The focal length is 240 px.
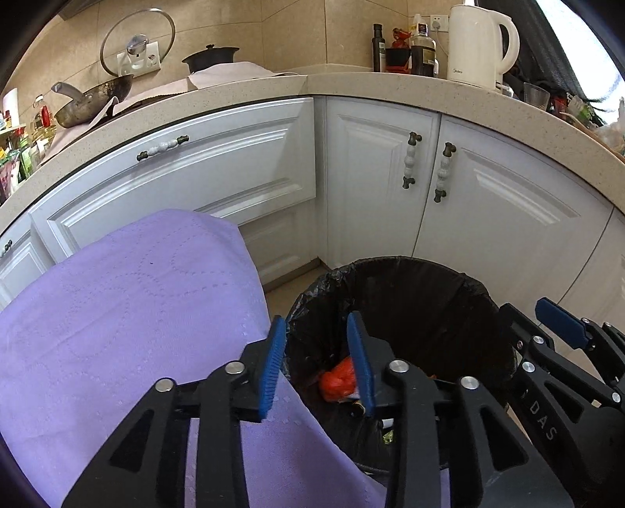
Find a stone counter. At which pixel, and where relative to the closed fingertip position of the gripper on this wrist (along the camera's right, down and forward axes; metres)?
(488, 106), offset (0.252, -0.262, 0.092)

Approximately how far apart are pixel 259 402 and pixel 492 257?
0.46 meters

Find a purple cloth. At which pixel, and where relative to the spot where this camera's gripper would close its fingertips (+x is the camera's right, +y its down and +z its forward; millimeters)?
[128,312], offset (-170, 11, 35)

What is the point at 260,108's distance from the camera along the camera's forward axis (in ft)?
1.54

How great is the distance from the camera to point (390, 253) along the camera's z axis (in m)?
0.61

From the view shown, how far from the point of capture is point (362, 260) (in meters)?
0.31

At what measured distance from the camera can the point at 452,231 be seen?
419 mm

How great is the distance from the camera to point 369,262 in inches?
12.36

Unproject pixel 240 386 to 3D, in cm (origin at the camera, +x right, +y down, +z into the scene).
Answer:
(-2.6, 4.2, 7.1)

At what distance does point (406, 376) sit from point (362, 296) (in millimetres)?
266

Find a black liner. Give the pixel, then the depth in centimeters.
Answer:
(410, 269), 31.6 centimeters

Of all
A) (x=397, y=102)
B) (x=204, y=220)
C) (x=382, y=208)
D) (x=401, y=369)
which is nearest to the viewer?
(x=401, y=369)

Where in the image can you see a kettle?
[479, 44]

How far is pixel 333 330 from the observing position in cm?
31.9

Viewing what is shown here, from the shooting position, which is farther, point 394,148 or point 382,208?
point 382,208

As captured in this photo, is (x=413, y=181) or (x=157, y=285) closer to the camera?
(x=157, y=285)

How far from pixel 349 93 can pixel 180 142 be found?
0.38 meters

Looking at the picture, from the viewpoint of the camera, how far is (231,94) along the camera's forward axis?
1.420 feet

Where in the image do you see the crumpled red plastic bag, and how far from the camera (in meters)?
(338, 385), 0.314 meters

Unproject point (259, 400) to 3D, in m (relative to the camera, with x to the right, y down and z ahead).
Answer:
(-0.018, 0.044, 0.066)

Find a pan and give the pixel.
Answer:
[91,103]

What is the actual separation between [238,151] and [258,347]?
1.756 ft

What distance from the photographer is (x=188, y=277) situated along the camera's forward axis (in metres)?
0.20
